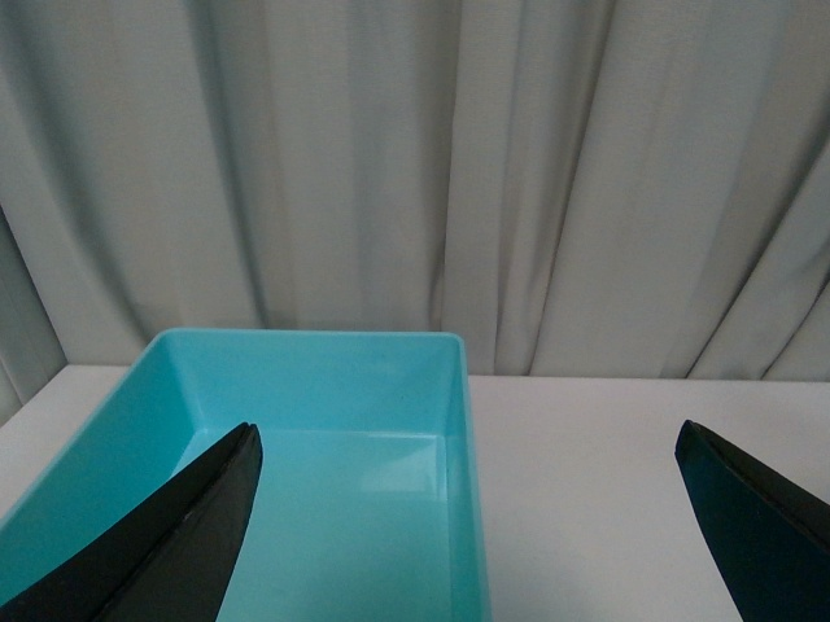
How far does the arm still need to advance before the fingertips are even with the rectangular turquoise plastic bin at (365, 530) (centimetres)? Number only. 17.1
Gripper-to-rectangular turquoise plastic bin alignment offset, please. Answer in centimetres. left by 4.5, then down by 25.2
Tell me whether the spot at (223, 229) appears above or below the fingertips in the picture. above
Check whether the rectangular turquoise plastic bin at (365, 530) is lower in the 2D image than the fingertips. yes
